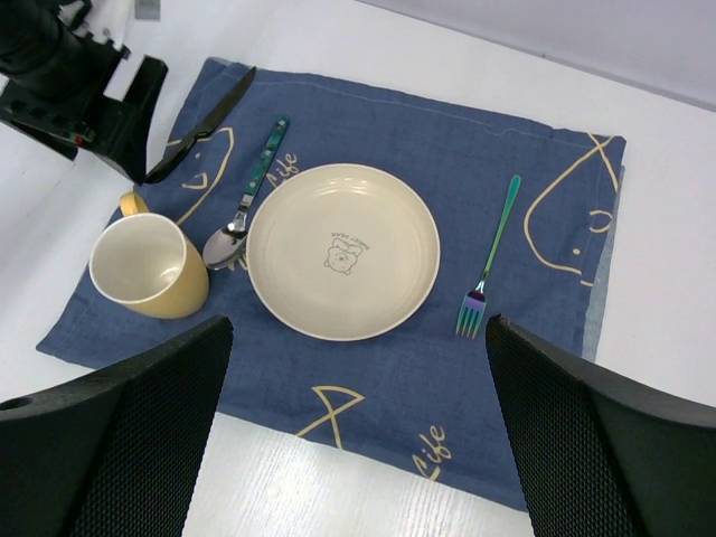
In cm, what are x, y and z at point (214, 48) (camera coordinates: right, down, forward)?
(-19.9, -29.7, 58.0)

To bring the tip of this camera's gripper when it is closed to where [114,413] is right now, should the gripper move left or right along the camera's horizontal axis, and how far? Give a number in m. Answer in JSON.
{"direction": "left", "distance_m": 0.044}

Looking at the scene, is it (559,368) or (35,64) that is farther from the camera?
(35,64)

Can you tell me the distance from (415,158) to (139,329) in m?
0.356

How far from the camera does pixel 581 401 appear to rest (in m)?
0.086

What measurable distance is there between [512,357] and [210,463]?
36.7cm

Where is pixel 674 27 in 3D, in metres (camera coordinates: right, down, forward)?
(0.370, -0.290, 0.516)

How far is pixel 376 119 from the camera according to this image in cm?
53.9

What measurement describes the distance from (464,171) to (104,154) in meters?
0.371

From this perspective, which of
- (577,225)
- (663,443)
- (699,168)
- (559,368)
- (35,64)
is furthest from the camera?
(699,168)

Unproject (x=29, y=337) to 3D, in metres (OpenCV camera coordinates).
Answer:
(-0.340, 0.068, 0.441)

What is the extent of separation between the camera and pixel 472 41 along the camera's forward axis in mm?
598

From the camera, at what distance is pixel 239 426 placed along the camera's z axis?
41.3 centimetres

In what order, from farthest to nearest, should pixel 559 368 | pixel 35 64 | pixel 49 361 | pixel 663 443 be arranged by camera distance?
pixel 49 361 → pixel 35 64 → pixel 559 368 → pixel 663 443

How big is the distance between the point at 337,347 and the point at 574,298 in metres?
0.253

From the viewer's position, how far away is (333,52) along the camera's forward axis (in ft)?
1.917

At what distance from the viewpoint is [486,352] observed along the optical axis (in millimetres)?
434

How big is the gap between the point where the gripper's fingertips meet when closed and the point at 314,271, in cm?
31.9

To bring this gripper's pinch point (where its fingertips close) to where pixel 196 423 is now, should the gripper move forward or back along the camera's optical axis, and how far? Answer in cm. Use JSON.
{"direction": "back", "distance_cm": 3.1}

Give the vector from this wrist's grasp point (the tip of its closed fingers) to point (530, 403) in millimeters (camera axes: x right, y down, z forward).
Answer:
(44, 17, -38)

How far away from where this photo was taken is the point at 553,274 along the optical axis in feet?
1.530

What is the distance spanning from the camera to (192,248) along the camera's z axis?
1.282ft

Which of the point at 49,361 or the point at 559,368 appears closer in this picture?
the point at 559,368

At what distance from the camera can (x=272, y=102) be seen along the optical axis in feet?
1.782

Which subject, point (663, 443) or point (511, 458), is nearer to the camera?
point (663, 443)

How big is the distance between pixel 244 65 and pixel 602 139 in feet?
1.517

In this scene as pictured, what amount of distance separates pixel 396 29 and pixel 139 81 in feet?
1.207
